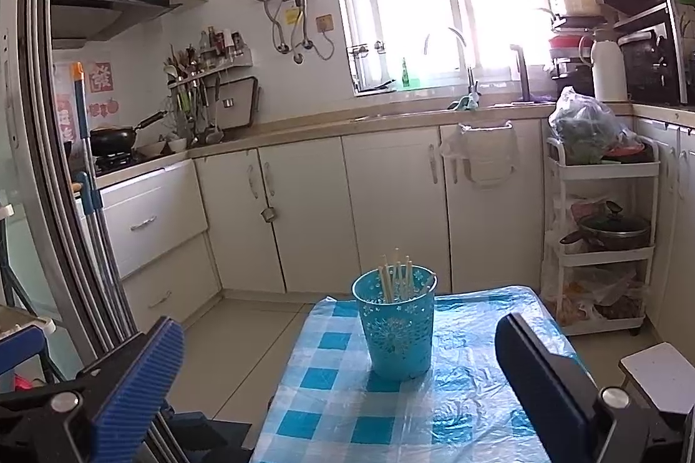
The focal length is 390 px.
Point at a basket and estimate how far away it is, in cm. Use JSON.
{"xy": [397, 329], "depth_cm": 53.1}
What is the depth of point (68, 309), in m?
0.475
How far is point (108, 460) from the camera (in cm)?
6.3
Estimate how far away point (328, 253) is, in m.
1.581
